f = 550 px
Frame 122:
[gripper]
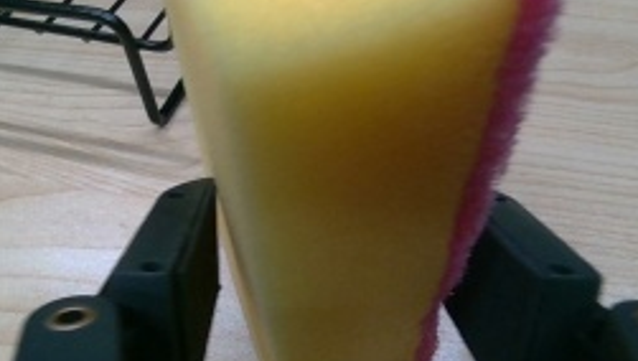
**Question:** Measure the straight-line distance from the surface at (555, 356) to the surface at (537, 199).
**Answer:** 10 centimeters

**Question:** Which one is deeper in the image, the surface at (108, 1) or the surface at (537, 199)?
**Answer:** The surface at (108, 1)

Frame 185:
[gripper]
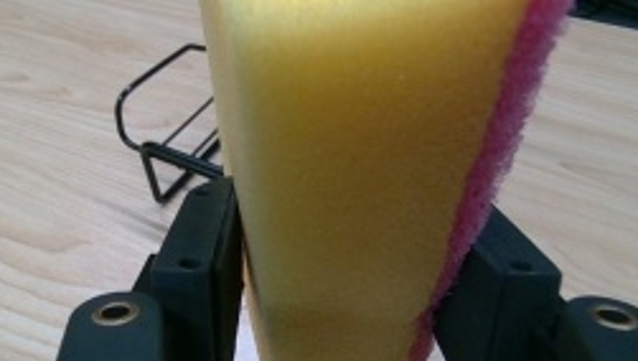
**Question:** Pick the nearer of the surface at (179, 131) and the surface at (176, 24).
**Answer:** The surface at (179, 131)

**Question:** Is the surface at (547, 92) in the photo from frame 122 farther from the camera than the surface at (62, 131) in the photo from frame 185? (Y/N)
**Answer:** N

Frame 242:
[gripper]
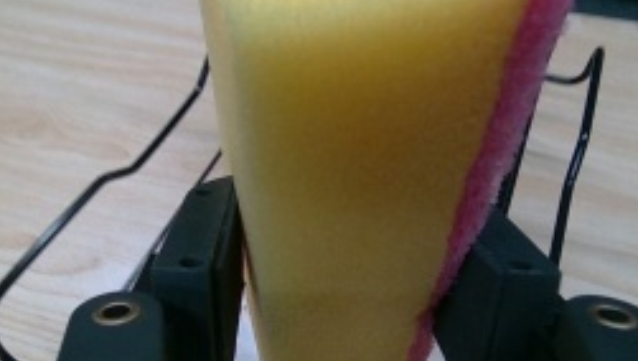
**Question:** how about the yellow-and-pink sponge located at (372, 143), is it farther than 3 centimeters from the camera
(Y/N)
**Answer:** Y

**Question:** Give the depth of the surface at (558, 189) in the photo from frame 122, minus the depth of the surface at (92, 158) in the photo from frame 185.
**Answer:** -14 centimeters

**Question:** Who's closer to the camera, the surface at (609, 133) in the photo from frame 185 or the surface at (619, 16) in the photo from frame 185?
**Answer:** The surface at (609, 133) in the photo from frame 185

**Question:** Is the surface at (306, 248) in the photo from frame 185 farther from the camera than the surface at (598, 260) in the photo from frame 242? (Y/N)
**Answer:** N

